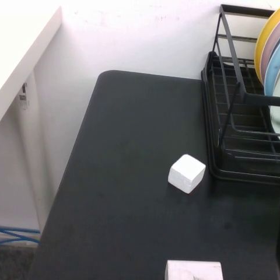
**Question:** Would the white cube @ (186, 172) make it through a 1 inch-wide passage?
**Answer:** No

